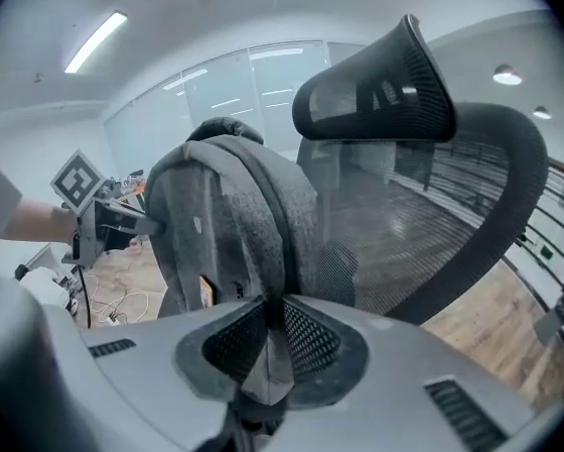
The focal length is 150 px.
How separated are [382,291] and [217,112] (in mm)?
2709

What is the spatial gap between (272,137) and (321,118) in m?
2.136

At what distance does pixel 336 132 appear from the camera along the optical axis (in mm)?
283

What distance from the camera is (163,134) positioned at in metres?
1.948

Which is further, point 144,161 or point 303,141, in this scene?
point 144,161

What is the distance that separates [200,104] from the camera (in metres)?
1.781

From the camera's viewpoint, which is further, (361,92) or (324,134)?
(324,134)

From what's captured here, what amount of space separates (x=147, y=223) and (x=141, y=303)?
1.745 metres

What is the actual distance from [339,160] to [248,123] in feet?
7.454

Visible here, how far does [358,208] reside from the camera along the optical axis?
0.260 metres

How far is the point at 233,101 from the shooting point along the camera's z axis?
1.802 metres

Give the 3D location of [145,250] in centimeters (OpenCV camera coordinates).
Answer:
(-193.4, 35.9, 170.2)

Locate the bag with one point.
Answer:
(224, 223)

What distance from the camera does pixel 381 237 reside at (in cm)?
21.4

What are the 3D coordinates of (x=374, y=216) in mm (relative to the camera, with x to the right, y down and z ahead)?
(150, -15, 228)

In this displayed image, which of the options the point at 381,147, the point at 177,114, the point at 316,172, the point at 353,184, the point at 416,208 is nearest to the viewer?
the point at 416,208

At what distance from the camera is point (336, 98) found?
23.8 centimetres

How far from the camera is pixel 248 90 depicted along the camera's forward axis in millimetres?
1731
